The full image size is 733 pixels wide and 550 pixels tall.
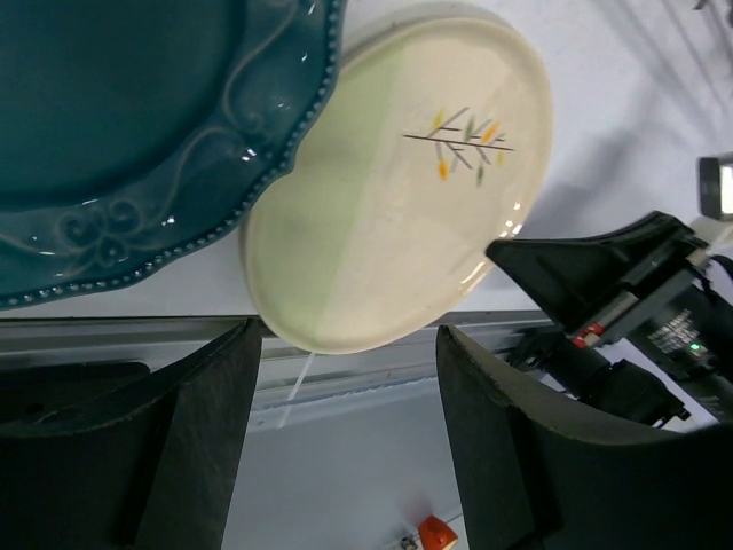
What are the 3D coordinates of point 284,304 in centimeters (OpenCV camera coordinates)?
(-4.6, 1.5, 25.5)

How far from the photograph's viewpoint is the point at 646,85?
0.339 metres

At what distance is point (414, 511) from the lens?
2.383 ft

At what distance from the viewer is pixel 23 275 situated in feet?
0.499

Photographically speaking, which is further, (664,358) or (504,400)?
(664,358)

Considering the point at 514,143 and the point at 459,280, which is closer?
the point at 514,143

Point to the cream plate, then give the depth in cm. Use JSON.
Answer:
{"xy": [401, 206], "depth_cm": 26.3}

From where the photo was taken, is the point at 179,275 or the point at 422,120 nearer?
the point at 179,275

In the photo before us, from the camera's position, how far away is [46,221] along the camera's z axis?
0.499 ft

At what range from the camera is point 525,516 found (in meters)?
0.069

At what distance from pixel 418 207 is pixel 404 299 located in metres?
0.075

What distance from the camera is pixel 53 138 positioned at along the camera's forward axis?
5.64 inches

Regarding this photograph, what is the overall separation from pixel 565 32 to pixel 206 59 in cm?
20.9

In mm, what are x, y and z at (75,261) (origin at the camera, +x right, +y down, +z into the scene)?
(-104, -6, 160)

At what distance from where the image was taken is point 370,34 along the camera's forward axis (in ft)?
0.624

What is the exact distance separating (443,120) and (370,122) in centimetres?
4.7

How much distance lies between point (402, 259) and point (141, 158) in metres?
0.172

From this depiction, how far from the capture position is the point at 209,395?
10.3 cm
